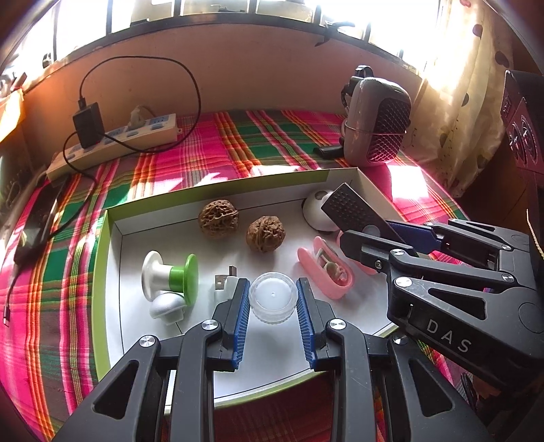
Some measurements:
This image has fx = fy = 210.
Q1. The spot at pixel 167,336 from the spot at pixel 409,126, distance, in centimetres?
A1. Around 78.2 centimetres, point to point.

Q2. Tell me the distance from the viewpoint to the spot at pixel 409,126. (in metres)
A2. 0.519 metres or so.

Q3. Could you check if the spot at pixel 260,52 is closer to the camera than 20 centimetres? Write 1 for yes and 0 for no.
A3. 0

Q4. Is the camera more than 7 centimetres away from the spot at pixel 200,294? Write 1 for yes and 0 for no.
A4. 1

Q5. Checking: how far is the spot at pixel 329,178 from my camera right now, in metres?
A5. I'd estimate 0.197 metres.

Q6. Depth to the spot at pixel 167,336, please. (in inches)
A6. The spot at pixel 167,336 sits about 4.4 inches away.

